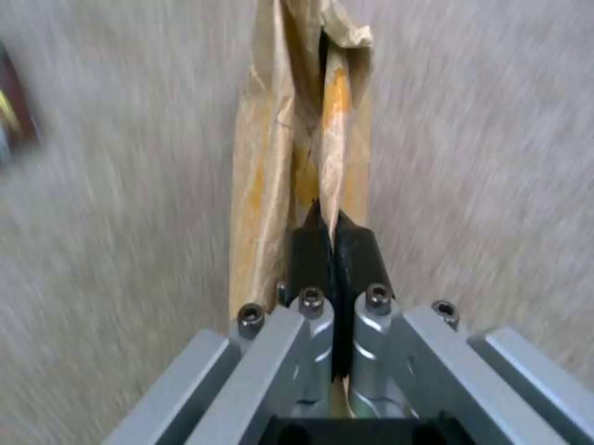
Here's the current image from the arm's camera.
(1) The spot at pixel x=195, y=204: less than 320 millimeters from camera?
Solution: Yes.
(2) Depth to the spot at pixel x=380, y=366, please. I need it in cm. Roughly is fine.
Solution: 9 centimeters.
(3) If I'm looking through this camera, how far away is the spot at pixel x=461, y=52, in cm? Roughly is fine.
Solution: 27 centimeters.
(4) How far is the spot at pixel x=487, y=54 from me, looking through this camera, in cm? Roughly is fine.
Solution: 28 centimeters.
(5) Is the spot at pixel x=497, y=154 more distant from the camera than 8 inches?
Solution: Yes.
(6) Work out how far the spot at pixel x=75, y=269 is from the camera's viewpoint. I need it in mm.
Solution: 175 millimeters.
